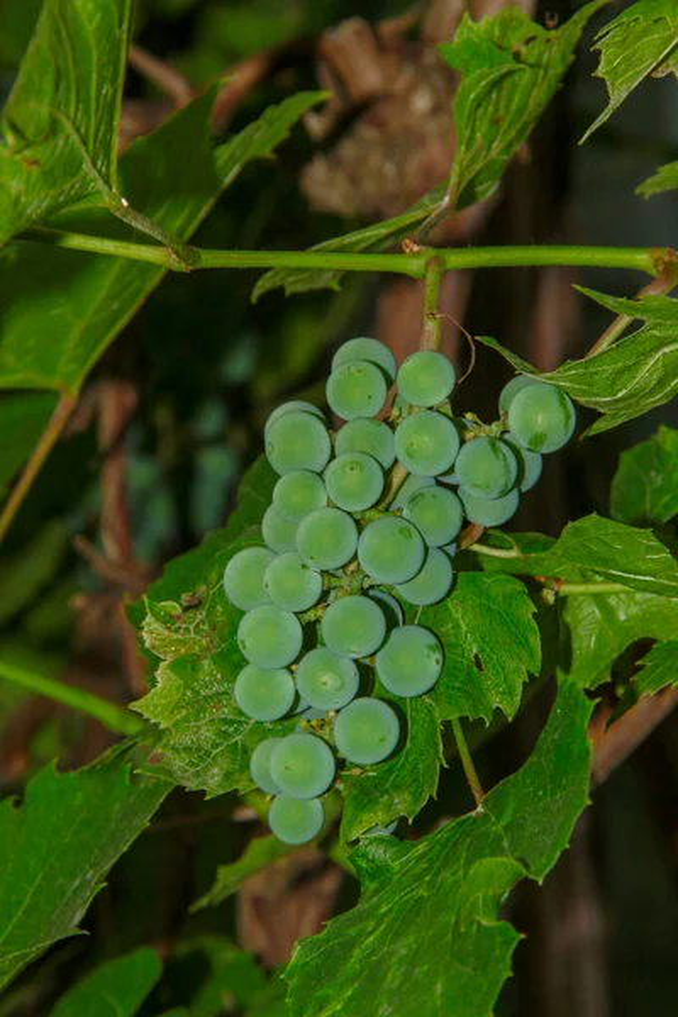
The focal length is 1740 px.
**Question:** How wide must the gripper open to fit around the unripe green grape at 541,417?
**Answer:** About 1.4 cm, judging by the image.

**Question:** How far into the scene is the unripe green grape at 541,417, counting from the camera?
**Answer:** The unripe green grape at 541,417 sits about 35.0 cm away.

